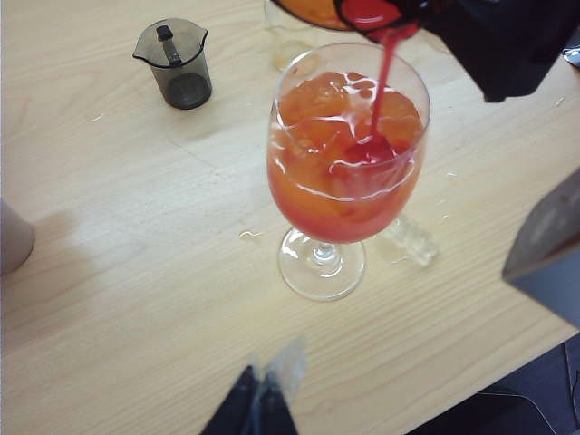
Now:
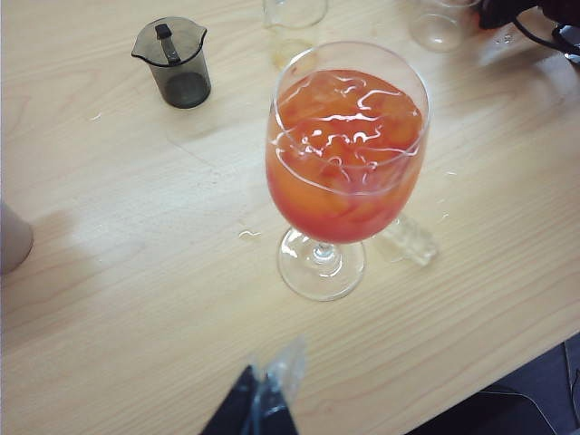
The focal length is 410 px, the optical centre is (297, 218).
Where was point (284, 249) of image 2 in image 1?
[284, 250]
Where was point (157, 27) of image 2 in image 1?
[158, 29]
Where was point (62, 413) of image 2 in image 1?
[63, 413]
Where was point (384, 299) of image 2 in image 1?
[385, 299]
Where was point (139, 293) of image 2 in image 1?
[139, 293]
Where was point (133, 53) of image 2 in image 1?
[135, 54]
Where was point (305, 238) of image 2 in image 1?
[306, 239]
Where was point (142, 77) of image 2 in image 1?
[143, 78]
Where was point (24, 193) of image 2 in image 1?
[26, 193]
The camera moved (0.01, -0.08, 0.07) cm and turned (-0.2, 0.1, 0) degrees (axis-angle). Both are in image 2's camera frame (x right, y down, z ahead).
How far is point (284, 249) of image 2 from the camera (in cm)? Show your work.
In image 1: (284, 250)
Lens distortion: small
Corrected for the turn = (284, 250) rotated by (0.2, -0.1, 0) degrees = (283, 249)
Shift in x = 283 - 284 = -1 px, too small to triangulate
Estimated depth: about 34.7 cm
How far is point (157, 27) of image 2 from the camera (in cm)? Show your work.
In image 1: (158, 29)
Lens distortion: small
Corrected for the turn = (158, 29) rotated by (0.2, -0.1, 0) degrees = (157, 27)
Shift in x = 157 - 157 = 0 px, too small to triangulate
Estimated depth: about 37.7 cm
